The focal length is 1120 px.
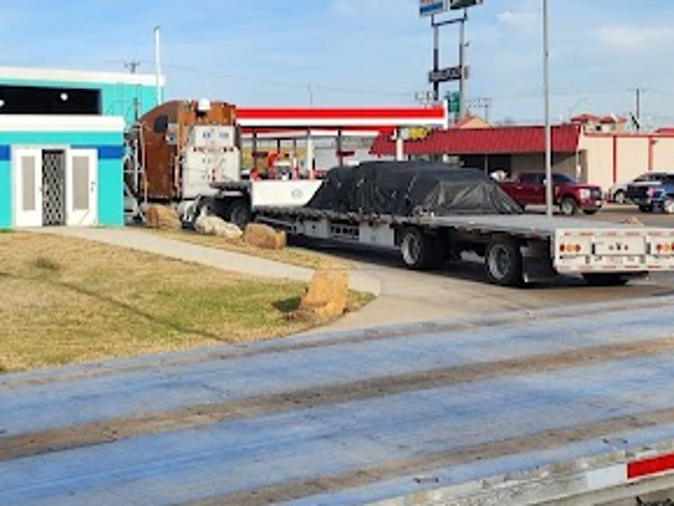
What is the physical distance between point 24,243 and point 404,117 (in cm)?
3088

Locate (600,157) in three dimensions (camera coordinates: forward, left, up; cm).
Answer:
(5678, -1276, 474)

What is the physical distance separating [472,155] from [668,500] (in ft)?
184

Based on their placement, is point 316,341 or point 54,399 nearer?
point 54,399

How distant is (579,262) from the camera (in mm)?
16994

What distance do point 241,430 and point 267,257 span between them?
58.9 ft

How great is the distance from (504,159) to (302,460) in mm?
56369

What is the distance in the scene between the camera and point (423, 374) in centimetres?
502

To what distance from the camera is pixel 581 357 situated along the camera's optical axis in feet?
18.0

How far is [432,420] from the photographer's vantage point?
419 centimetres

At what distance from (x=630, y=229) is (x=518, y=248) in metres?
1.66

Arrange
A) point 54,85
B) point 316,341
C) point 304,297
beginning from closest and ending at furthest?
point 316,341, point 304,297, point 54,85

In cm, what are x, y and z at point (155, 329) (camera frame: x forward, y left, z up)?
(1360, 224, -95)

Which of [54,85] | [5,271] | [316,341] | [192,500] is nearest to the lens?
[192,500]

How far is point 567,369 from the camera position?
5.19 meters

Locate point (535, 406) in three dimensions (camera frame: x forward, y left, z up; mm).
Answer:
(4435, -744, -584)

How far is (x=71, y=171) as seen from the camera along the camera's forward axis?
2925 centimetres

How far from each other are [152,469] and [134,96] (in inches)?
1359

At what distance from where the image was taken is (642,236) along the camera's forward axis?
57.4 ft

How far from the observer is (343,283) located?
1495 centimetres

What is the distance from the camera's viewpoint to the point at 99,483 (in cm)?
328

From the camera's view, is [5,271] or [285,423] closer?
[285,423]
